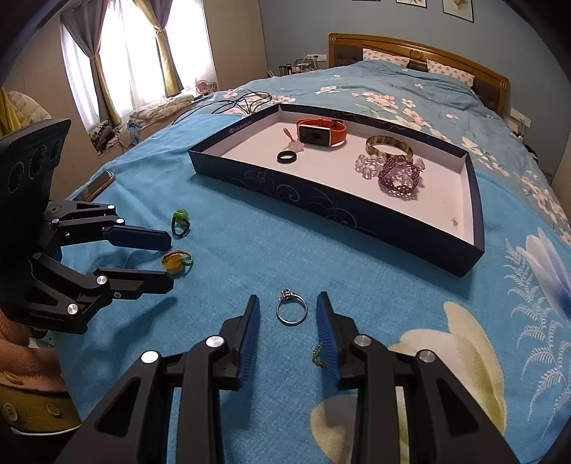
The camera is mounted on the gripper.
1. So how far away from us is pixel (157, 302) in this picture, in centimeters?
13.6 centimeters.
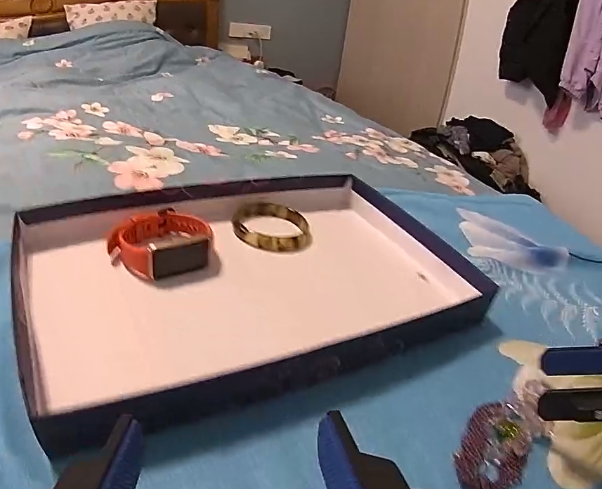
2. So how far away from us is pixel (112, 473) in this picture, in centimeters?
7.9 centimeters.
